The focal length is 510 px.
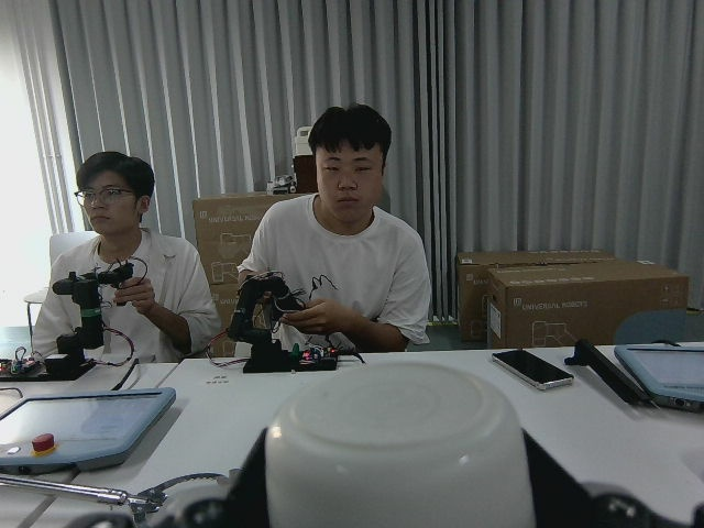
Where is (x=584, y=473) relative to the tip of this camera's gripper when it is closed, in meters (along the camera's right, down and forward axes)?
(0.303, 0.229, 0.538)

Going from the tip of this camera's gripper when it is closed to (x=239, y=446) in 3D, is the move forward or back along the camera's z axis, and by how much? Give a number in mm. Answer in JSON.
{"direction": "forward", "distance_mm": 647}

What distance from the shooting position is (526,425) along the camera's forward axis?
32.38 inches

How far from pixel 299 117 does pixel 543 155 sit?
5.112ft

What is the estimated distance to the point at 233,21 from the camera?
308.2 cm

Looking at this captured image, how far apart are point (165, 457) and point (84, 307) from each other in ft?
1.552

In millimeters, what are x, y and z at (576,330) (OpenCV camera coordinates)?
(1131, 338, 2599)

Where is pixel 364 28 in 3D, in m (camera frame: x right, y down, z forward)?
(0.062, -1.425, 3.087)

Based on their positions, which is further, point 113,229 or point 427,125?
point 427,125

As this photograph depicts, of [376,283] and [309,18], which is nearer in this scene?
[376,283]

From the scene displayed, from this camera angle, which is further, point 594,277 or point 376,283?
point 594,277

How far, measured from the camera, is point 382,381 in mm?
132

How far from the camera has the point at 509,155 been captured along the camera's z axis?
3247 mm

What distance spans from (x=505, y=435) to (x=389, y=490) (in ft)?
0.102

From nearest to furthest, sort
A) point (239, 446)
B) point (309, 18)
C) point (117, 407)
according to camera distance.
point (239, 446) → point (117, 407) → point (309, 18)

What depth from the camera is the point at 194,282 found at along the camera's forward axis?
1.547 metres

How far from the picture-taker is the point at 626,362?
0.962 meters

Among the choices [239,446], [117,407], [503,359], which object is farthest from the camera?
[503,359]

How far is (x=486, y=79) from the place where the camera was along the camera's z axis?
10.293 feet

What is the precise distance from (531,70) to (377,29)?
3.186 ft

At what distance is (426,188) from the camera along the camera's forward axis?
327.4cm

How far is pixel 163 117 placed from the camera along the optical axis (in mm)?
3206

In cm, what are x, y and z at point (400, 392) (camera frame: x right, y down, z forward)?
(1.1, 3.2, 12.6)

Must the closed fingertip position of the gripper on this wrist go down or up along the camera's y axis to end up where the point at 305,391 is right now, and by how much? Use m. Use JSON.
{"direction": "up", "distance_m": 0.025}

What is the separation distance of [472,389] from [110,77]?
11.824ft

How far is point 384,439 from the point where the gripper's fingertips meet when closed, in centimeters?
6.0

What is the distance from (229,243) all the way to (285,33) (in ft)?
4.370
